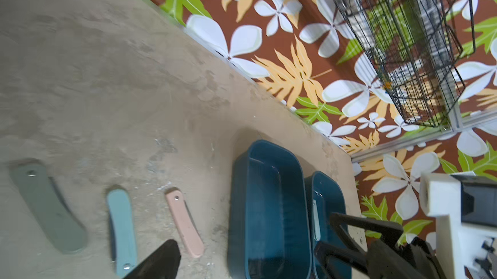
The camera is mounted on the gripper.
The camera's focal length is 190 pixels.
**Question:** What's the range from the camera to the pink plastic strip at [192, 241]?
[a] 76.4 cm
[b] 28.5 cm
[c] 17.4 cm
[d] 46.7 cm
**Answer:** [b]

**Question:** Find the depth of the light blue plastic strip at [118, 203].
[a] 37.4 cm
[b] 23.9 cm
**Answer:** [b]

